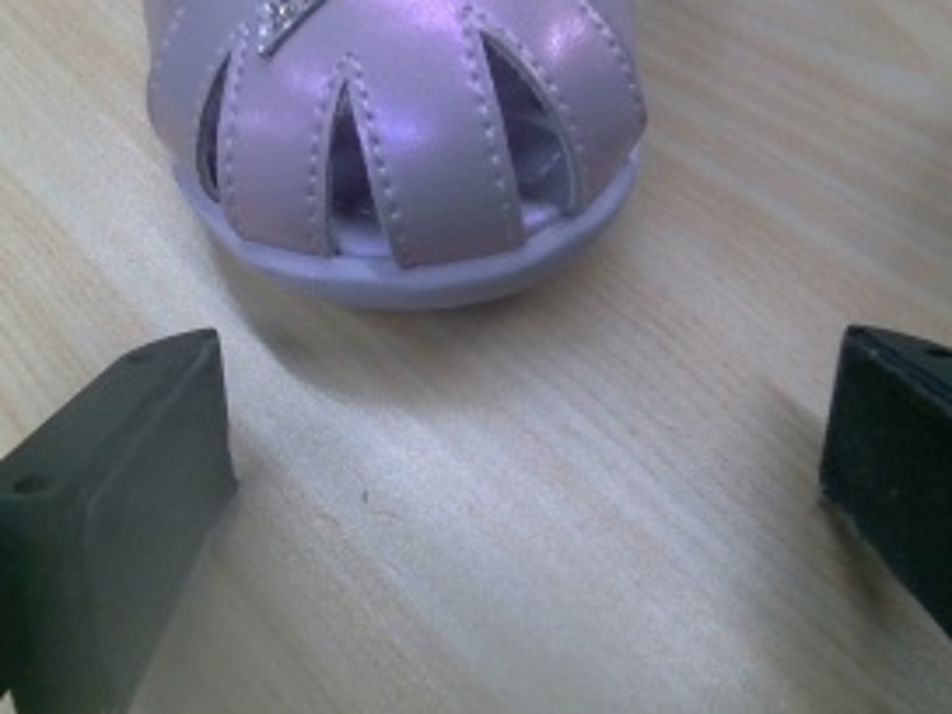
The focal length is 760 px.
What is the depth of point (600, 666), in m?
0.092
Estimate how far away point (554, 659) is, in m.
0.092
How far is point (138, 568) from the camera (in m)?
0.069
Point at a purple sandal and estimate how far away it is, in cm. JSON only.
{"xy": [397, 110], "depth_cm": 8.6}
